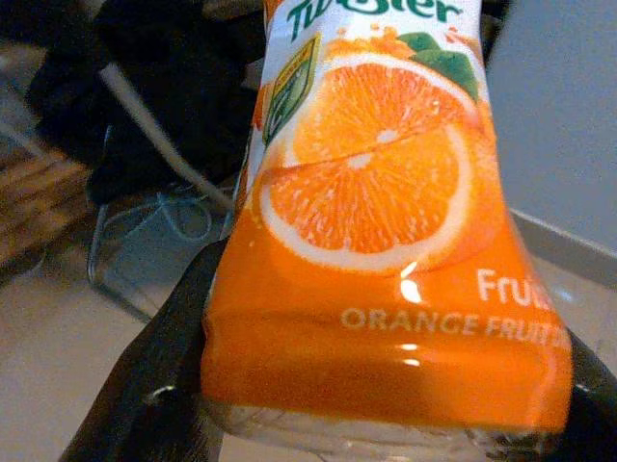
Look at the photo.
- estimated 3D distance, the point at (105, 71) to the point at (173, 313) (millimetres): 448
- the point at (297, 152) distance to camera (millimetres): 62
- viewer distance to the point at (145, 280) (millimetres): 925
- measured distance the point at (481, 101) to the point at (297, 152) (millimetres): 33
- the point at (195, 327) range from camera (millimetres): 63
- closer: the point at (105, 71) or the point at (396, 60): point at (396, 60)
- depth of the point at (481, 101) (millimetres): 67
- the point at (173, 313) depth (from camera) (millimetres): 66
